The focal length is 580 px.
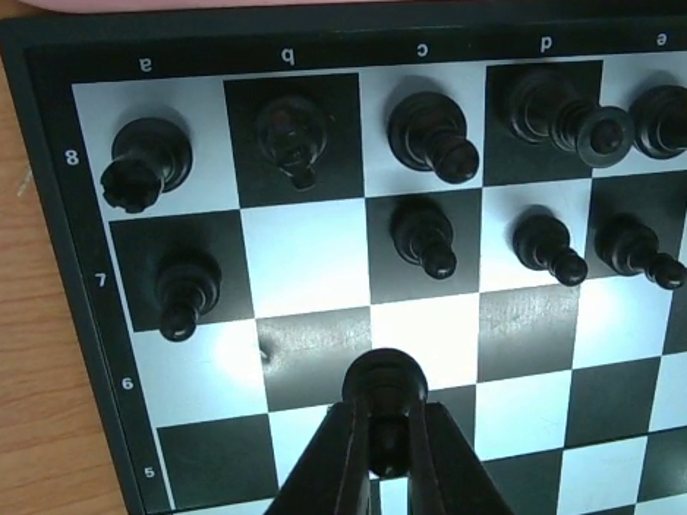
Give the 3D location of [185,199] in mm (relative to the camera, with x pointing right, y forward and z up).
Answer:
(-38, 143, 14)

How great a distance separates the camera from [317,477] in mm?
68

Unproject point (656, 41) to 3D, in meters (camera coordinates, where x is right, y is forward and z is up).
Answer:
(0.081, 0.139, 0.056)

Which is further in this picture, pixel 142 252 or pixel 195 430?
pixel 195 430

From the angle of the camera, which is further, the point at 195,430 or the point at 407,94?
the point at 195,430

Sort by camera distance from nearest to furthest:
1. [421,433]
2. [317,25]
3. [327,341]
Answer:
[421,433] → [317,25] → [327,341]

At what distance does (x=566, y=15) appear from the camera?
134 millimetres

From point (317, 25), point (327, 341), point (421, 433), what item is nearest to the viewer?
point (421, 433)

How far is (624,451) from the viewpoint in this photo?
195 millimetres

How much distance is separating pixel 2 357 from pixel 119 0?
0.109m

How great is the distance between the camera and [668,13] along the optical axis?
136mm

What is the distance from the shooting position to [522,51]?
0.136 meters

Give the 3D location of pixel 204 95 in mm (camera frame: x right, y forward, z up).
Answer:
(-32, 133, 38)

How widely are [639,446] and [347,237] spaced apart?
0.434ft

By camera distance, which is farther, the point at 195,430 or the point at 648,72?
the point at 195,430

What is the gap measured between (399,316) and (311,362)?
0.028 meters

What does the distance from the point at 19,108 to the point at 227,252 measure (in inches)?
2.22

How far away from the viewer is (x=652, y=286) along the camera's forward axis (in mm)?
169

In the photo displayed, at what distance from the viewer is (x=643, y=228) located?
15.6 centimetres

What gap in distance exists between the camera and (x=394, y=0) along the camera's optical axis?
130mm

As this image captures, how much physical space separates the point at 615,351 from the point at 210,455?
12.9 cm

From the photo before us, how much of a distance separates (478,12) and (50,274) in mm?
133

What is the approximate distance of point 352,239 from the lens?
0.152m
